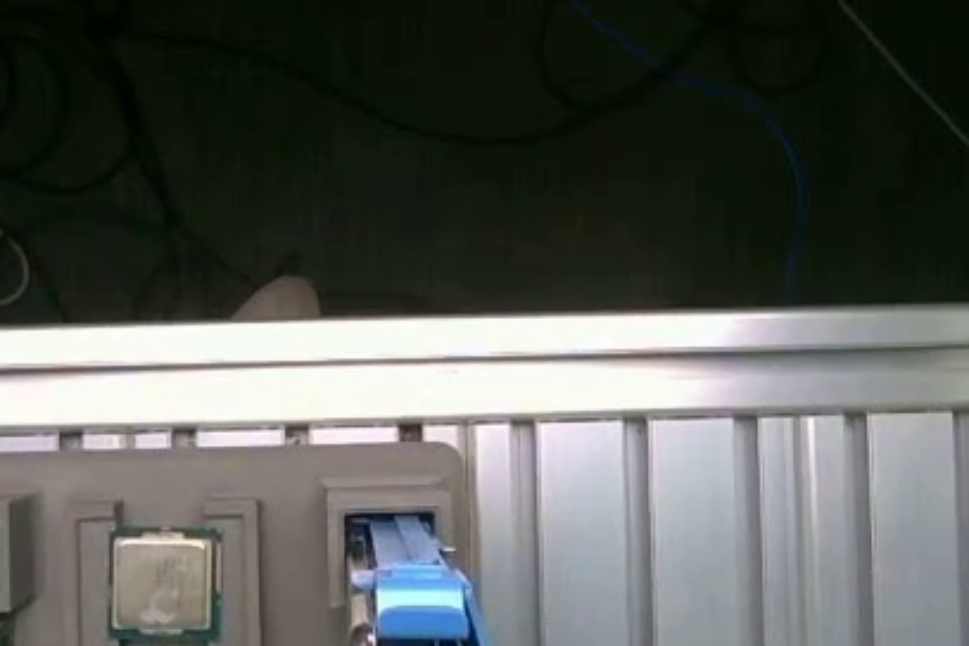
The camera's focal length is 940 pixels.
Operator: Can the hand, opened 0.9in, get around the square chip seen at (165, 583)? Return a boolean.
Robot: false
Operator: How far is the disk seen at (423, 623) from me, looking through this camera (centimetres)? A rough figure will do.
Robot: 17
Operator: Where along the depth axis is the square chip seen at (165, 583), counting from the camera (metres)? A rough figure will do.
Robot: 0.31
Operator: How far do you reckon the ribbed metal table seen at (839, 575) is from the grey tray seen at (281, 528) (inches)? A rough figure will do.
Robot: 8
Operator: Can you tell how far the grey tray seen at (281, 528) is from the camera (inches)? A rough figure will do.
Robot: 13
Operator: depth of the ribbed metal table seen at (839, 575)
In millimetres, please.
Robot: 330
